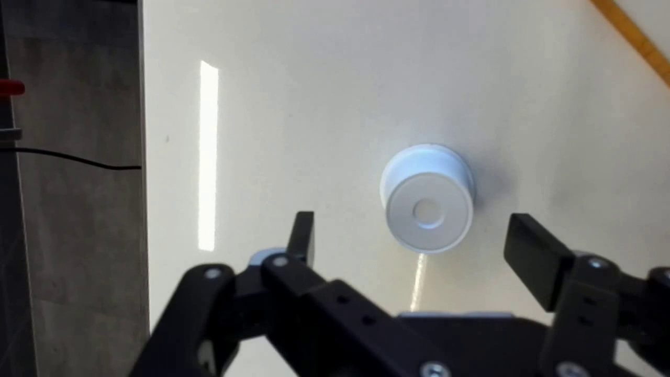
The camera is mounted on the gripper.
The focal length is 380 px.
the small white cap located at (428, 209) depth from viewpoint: 16.7 centimeters
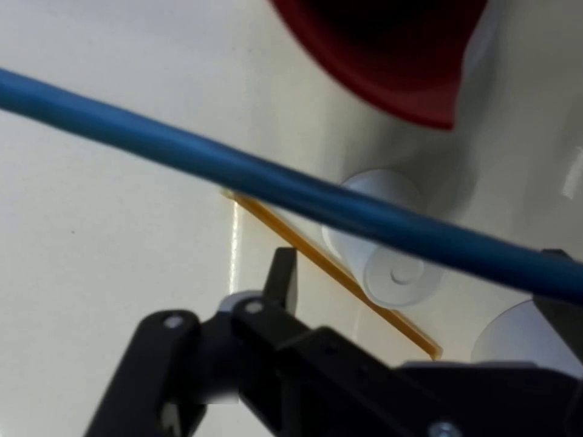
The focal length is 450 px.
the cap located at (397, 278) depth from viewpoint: 17.7 centimeters
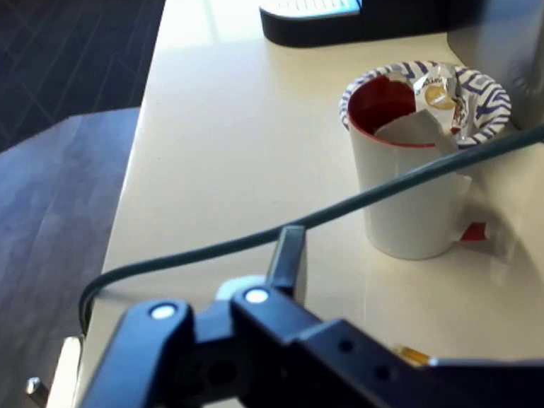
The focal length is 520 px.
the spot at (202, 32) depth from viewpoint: 68.8 centimeters
